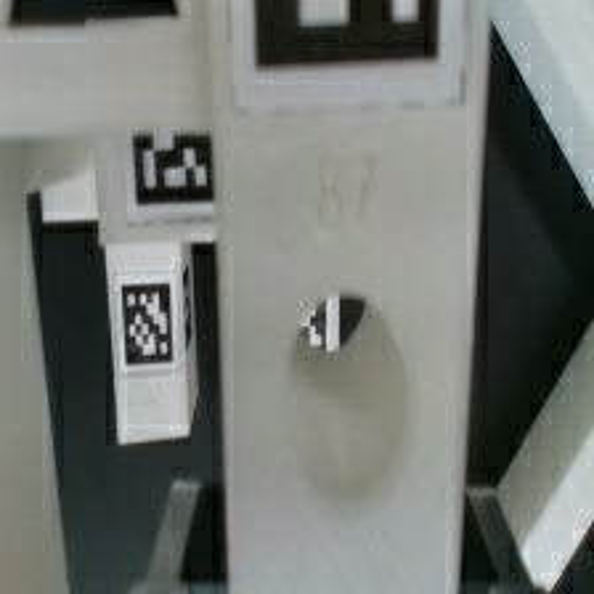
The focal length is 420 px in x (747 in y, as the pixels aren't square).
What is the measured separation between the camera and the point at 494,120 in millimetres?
204

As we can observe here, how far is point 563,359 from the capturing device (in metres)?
0.219

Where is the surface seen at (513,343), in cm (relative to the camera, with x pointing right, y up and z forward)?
(11.0, -1.5, 21.7)

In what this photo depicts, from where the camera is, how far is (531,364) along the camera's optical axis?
219 millimetres

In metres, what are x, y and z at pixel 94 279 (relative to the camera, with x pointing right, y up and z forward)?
(-0.103, 0.004, 0.209)

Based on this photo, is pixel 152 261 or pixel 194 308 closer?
pixel 152 261

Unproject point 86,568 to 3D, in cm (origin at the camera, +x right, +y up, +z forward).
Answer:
(-11.7, -8.4, 22.8)

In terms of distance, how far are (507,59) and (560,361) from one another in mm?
93

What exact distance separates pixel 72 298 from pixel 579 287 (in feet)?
0.840

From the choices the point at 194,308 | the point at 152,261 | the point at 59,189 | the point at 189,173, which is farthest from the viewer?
the point at 194,308

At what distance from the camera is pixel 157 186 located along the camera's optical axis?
0.105m

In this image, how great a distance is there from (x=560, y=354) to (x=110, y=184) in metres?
0.218

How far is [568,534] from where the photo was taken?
197mm

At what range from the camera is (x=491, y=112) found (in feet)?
0.666

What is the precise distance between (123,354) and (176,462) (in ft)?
0.178

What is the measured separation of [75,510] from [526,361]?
24.1cm

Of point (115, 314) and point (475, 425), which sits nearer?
point (115, 314)

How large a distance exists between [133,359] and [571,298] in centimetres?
21.4

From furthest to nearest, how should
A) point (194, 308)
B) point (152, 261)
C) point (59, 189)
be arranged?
point (194, 308) > point (152, 261) > point (59, 189)

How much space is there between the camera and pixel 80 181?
0.130 metres

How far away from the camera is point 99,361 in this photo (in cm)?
21.4

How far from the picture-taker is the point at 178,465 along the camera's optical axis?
8.74 inches

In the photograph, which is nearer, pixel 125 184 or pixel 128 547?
pixel 125 184
